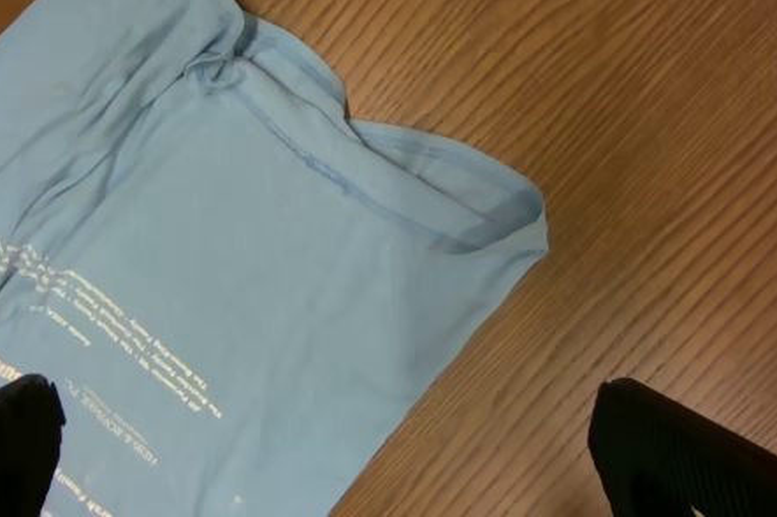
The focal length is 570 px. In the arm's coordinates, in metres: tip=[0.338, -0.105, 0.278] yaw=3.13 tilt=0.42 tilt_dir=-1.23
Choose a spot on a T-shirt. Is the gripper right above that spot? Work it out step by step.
T-shirt: at (164, 238)
Spot straight below the gripper: (393, 236)
Gap right in the picture ≈ -0.163 m
Gap up in the picture ≈ -0.006 m
Picture right, in the arm's axes = (cos(yaw), sin(yaw)) = (cos(3.13), sin(3.13)) = (-1.000, 0.012)
Picture up, in the arm's axes = (-sin(yaw), cos(yaw)) = (-0.012, -1.000)
Move = gap right · picture right + gap up · picture up = -0.163 · (-1.000, 0.012) + (-0.006) · (-0.012, -1.000) = (0.163, 0.004) m
Target = tip + move = (0.338, -0.105) + (0.163, 0.004) = (0.501, -0.101) m
Length of the move = √(0.163² + 0.004²) = 0.163 m
Lined up (within 0.02 m)? 0.163 ≥ 0.02, so no
